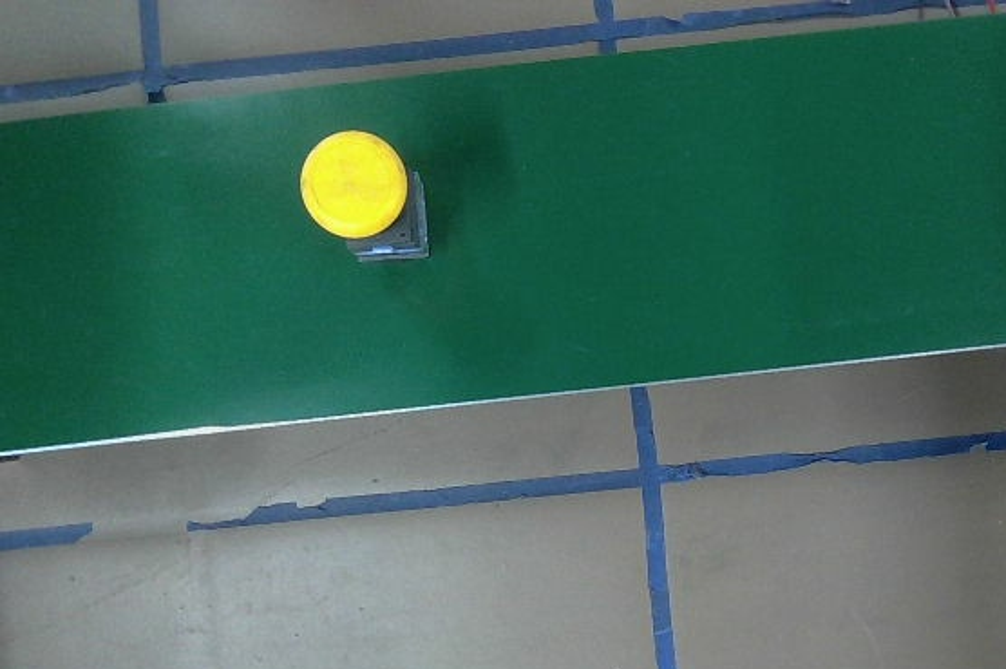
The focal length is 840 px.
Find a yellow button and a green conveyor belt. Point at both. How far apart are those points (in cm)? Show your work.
Yellow button: at (355, 185), depth ≈ 32.1 cm
Green conveyor belt: at (914, 188), depth ≈ 37.9 cm
Offset in the image plane ≈ 23.7 cm
Depth offset = 37.9 - 32.1 = 5.8 cm
Distance = √(offset in the image plane² + depth offset²) = √(23.7² + 5.8²) = 24.4 cm
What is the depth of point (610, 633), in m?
0.456
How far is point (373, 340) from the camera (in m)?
0.382
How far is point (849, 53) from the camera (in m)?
0.378
